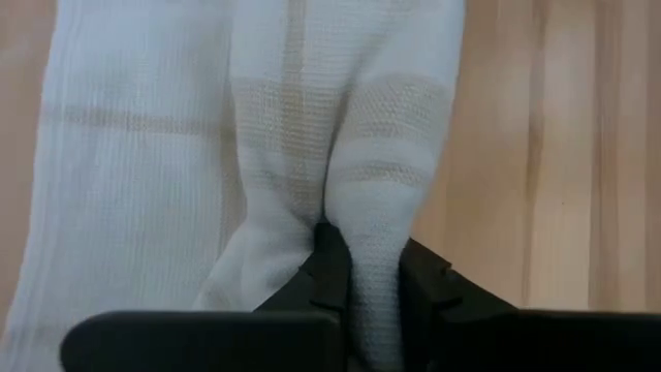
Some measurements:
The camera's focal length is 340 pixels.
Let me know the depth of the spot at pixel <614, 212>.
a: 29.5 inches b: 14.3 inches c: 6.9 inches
c
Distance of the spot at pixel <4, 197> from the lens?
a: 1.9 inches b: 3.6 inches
b
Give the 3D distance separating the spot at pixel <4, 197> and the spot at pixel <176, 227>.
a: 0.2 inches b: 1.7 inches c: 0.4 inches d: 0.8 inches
b
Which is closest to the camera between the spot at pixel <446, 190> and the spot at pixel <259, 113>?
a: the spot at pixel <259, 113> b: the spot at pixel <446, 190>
a
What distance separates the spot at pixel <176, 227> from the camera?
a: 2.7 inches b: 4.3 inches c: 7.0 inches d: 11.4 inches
b
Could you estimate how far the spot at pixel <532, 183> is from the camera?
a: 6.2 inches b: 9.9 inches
a
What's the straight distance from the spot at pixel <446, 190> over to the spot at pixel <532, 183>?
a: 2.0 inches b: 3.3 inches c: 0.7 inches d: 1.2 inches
a
